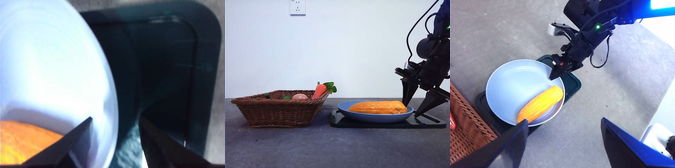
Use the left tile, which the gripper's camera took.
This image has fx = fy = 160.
What's the depth of the plate at pixel x=52, y=70 in this frame? I need it in inches. Just the number. 6.1
Can you tell me whether the corn at pixel x=21, y=140 or pixel x=20, y=58 is closer to the camera? corn at pixel x=21, y=140
If you stretched a string from the plate at pixel x=52, y=70 straight to the corn at pixel x=21, y=140, how long would it be? I need it in inches. Just the number. 2.8
Work out how far pixel x=33, y=112 is from pixel x=107, y=18. I need it in inches. Just the number. 5.2
Between pixel x=201, y=90 and pixel x=9, y=34, which is nearer the lens? pixel x=201, y=90
depth from camera for pixel x=33, y=112
I need it in inches. Just the number. 7.0
Which one is deeper in the image, pixel x=185, y=86 or pixel x=42, y=138? pixel x=42, y=138
